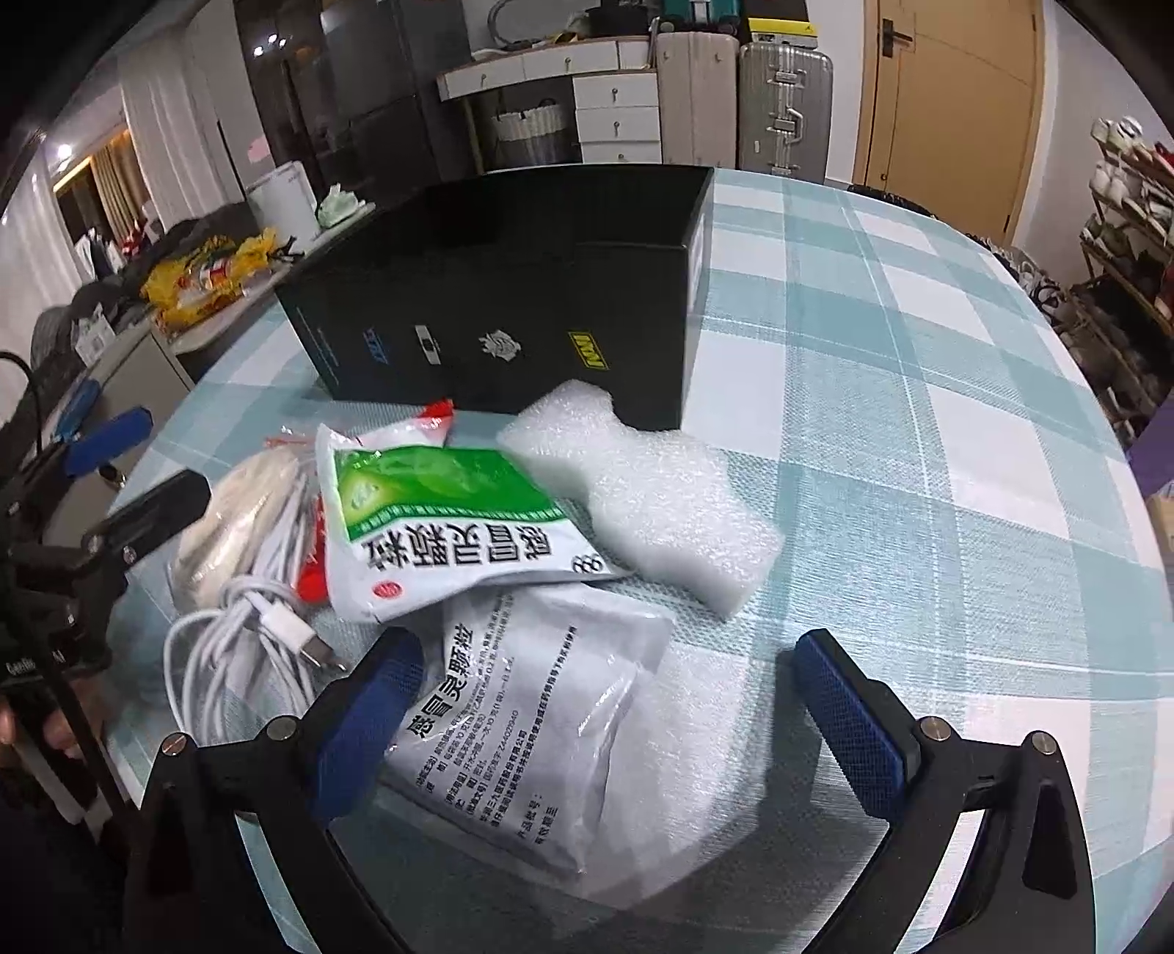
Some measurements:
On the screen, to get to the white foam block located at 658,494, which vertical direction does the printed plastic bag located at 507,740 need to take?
Up
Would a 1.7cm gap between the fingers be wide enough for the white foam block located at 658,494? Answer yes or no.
No
